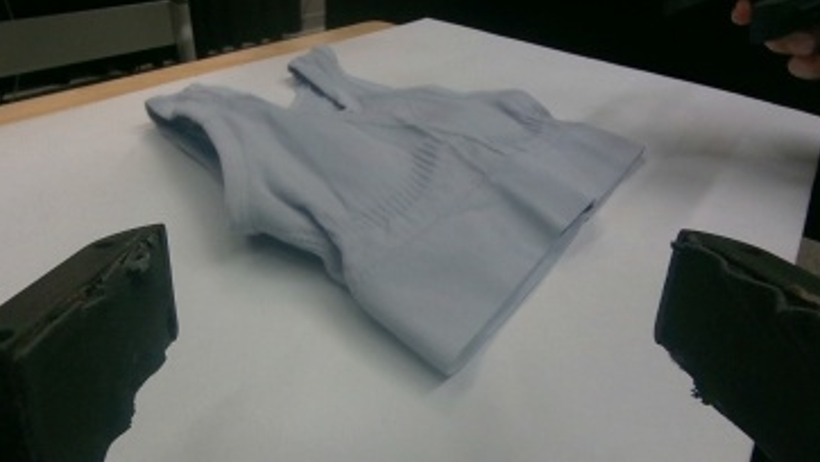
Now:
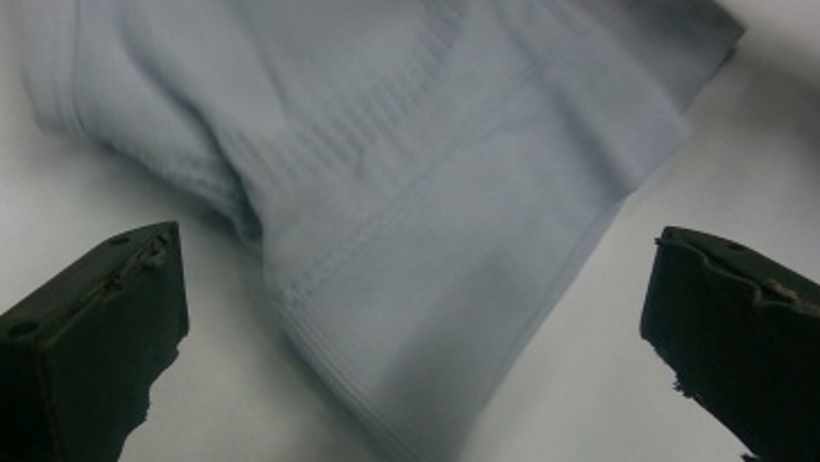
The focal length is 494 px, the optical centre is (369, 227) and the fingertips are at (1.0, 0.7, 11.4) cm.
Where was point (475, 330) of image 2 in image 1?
[467, 302]
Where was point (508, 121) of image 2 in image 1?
[473, 205]
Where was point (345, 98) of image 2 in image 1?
[376, 200]
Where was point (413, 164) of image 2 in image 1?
[418, 225]
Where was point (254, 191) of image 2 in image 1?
[335, 236]
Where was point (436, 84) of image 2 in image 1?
[426, 191]
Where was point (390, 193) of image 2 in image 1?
[406, 238]
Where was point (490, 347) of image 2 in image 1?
[478, 310]
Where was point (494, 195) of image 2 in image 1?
[470, 239]
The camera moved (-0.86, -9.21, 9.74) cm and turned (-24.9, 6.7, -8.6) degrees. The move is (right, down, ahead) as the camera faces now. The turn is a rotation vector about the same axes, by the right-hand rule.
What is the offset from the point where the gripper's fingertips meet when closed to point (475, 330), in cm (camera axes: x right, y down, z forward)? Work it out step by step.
Same point in image 1: (467, 302)
Lens distortion: small
With the camera's turn undone = (467, 302) rotated by (24.9, -6.7, 8.6) degrees = (413, 94)
Disparity in y = 94 - 330 = -236 px
Pixels from centre = 94 - 227 = -133 px
Depth = (focal length * move down - pixels from centre * move ahead) / disparity = (494 * (-9.21) - (-133) * 9.74) / (-236) = (-4549.74 - (-1295.42)) / (-236) = -3254.32 / (-236) = 13.8 cm
Right of the camera = (x - centre x) * depth / focal length = (475 - 369) * 13.8 / 494 = 3.0 cm
Down from the camera = (y - centre y) * depth / focal length = (330 - 227) * 13.8 / 494 = 2.9 cm
From the fingertips = (right, down, depth) - fingertips = (3.0, 2.9, 13.8) - (1.0, 0.7, 11.4) = (2.0, 2.2, 2.4) cm
Would closing now pinch that exact spot? no
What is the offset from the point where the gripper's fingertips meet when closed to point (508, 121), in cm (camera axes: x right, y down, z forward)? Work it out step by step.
Same point in image 1: (473, 205)
Lens distortion: small
With the camera's turn undone = (473, 205) rotated by (24.9, -6.7, 8.6) degrees = (441, -12)
Disparity in y = -12 - 121 = -133 px
Pixels from centre = -12 - 227 = -239 px
Depth = (focal length * move down - pixels from centre * move ahead) / disparity = (494 * (-9.21) - (-239) * 9.74) / (-133) = (-4549.74 - (-2327.86)) / (-133) = -2221.88 / (-133) = 16.7 cm
Right of the camera = (x - centre x) * depth / focal length = (508 - 369) * 16.7 / 494 = 4.7 cm
Down from the camera = (y - centre y) * depth / focal length = (121 - 227) * 16.7 / 494 = -3.6 cm
From the fingertips = (right, down, depth) - fingertips = (4.7, -3.6, 16.7) - (1.0, 0.7, 11.4) = (3.7, -4.3, 5.3) cm
Would closing now pinch that exact spot? no
